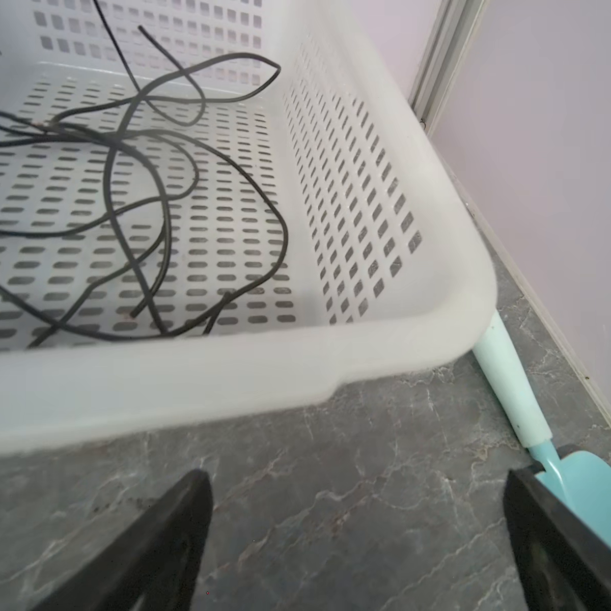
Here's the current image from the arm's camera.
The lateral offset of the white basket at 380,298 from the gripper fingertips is 0.5 inches to the right.
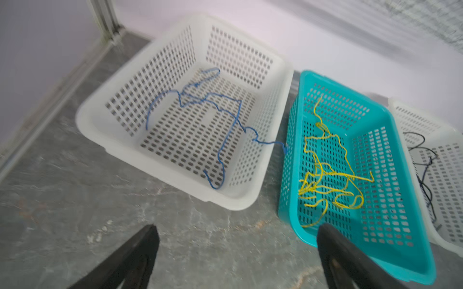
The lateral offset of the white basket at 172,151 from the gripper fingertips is 4.7 inches to the left.
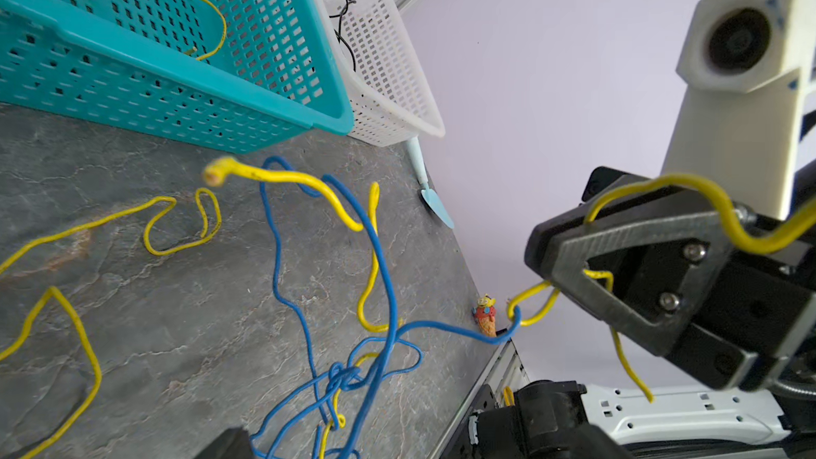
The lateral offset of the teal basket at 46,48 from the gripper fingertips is 6.4 inches to the left.
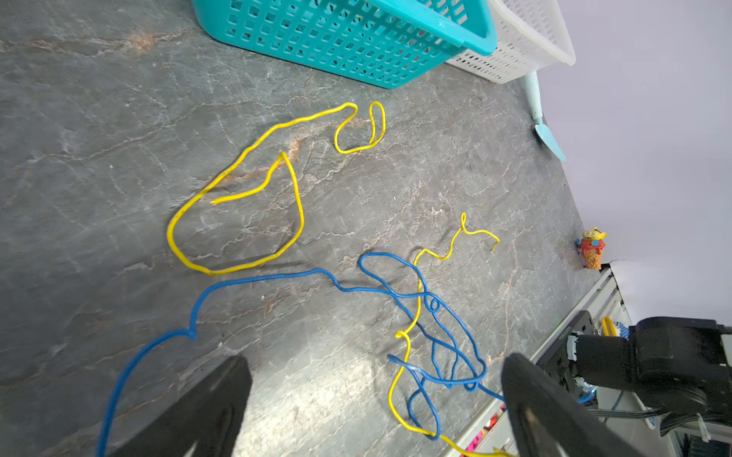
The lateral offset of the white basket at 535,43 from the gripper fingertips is 8.2 inches to the right.
